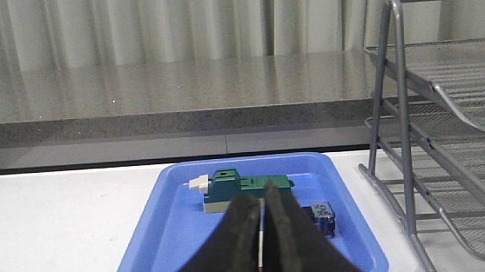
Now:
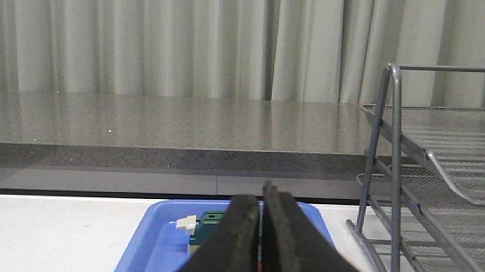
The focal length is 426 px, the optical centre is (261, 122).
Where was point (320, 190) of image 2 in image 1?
[330, 138]
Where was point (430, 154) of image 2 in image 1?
[437, 86]
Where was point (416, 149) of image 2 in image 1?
[422, 84]
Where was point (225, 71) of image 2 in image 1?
[224, 30]
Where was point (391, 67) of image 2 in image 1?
[391, 1]
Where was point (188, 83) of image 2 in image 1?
[188, 47]
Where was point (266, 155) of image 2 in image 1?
[273, 109]
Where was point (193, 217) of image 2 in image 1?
[205, 176]
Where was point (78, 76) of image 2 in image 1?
[77, 51]
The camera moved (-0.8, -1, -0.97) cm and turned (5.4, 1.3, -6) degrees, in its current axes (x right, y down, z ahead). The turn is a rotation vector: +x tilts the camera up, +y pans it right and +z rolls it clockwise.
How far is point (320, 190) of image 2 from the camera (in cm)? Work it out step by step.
Match in image 1: (330, 138)
Lens distortion: small
With the camera's turn undone = (330, 138) rotated by (-5.4, -1.3, 6) degrees = (317, 185)
Parallax in y = 185 - 190 = -5 px, too small to triangulate
Estimated depth ~ 78.0 cm
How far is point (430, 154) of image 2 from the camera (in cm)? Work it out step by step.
Match in image 1: (437, 86)
Lens distortion: small
With the camera's turn undone = (437, 86) rotated by (-5.4, -1.3, 6) degrees = (426, 144)
Parallax in y = 144 - 154 = -10 px
Pixels from centre = 144 - 122 = 22 px
Depth = (focal length * move down - pixels from centre * move ahead) / parallax = (426 * (-1) - 22 * (-0.97)) / (-10) = (-426 - (-21.34)) / (-10) = -404.66 / (-10) = 40.5 cm
